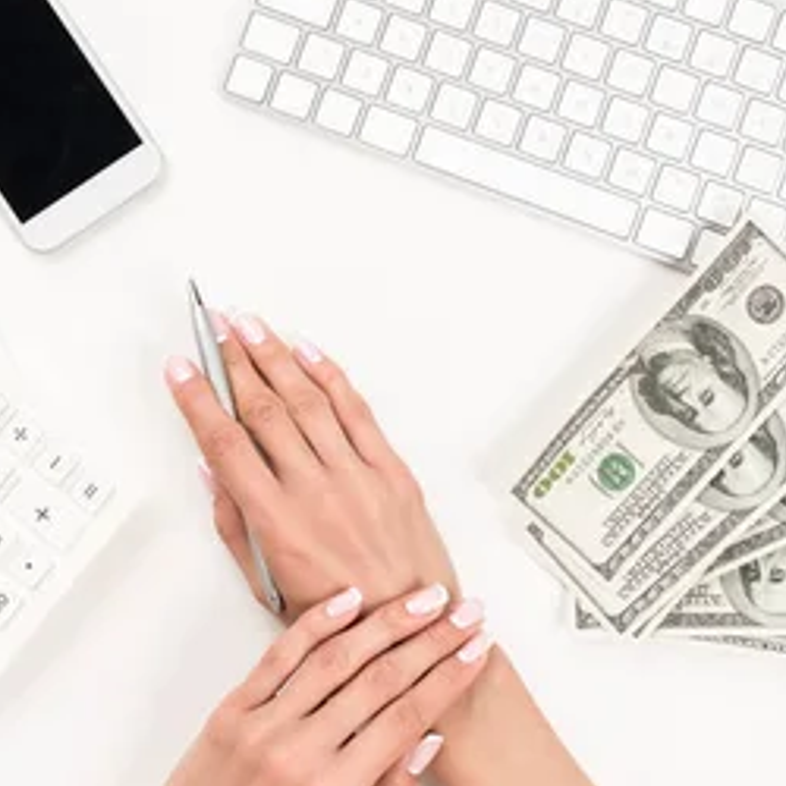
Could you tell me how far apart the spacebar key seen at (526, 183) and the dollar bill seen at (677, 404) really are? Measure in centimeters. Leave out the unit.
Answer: 10.9
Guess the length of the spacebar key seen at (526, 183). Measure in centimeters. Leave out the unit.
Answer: 9.3
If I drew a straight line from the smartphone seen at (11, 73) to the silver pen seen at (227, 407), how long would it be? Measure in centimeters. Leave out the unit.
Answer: 16.3
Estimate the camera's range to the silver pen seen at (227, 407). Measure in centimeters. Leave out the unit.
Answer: 110.4
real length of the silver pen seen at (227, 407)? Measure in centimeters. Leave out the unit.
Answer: 13.8
